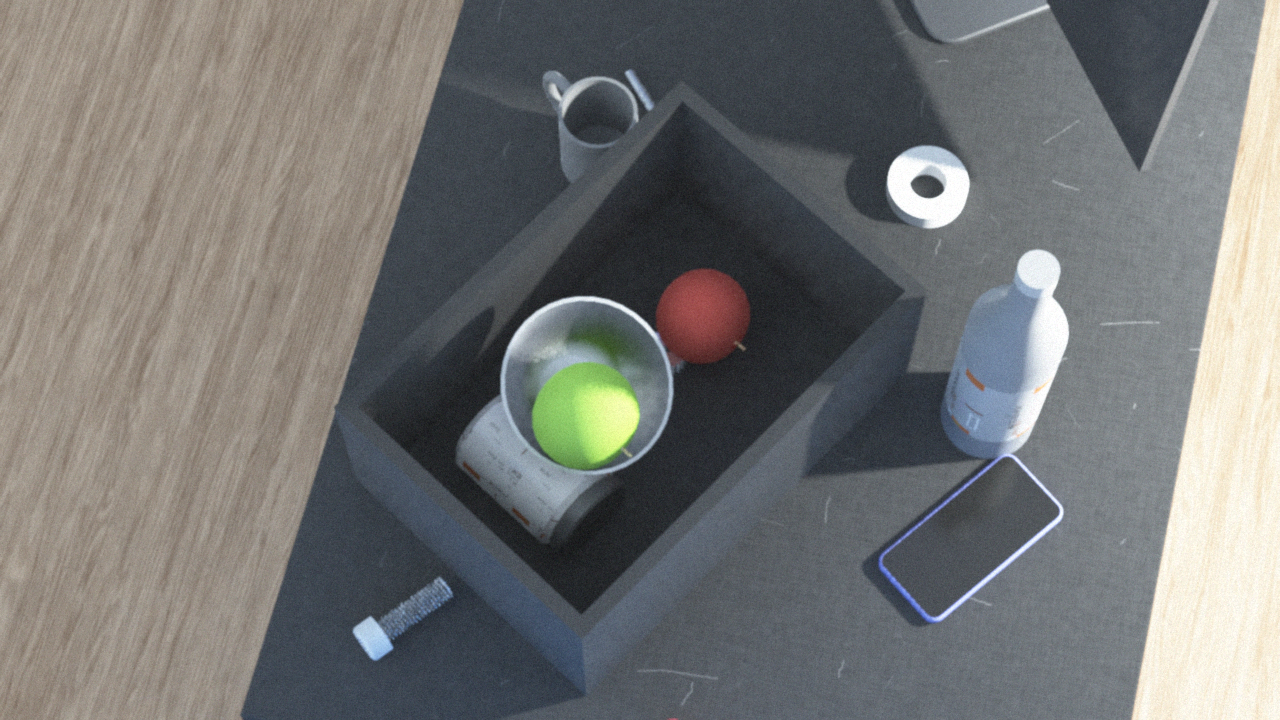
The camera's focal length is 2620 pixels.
At what distance from the camera does the surface at 1145,132 appear? (in feet) Round it. The distance from the camera to the surface at 1145,132 is 7 feet.
the depth at the jar at 536,483? (in feet) Round it. By my estimate, the jar at 536,483 is 7 feet from the camera.
The surface at 498,471: more than 16 feet from the lens or not? (yes/no) No.
How far off is the phone at 970,538 from the jar at 536,483? (in feet) Round it. The segment joining the jar at 536,483 and the phone at 970,538 has a length of 1 foot.
Tell me how far into the scene the surface at 669,382 sits, measured from the camera. (in feet) Round it. The depth of the surface at 669,382 is 7 feet.
The surface at 354,316 further away than the phone at 970,538? (yes/no) Yes.
